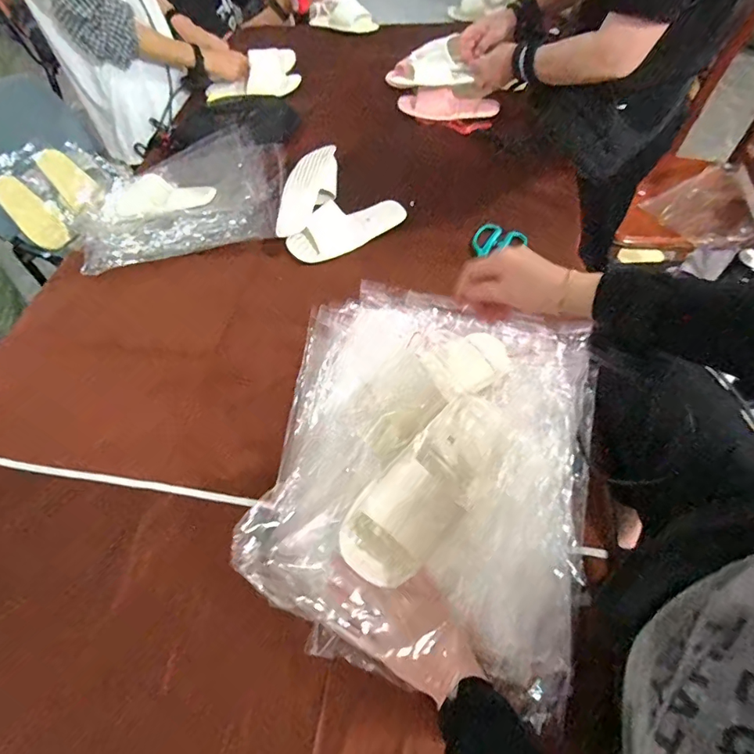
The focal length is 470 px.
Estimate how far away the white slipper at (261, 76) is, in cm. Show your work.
Edge pixels: (206, 89), (301, 81)
Actual span across the view ≈ 25.3 cm
Span in the image = √((301 − 206)² + (89 − 81)²) = 95 px
Depth = focal length × actual span ÷ span in the image = 470 × 25.3 ÷ 95 = 125.2 cm
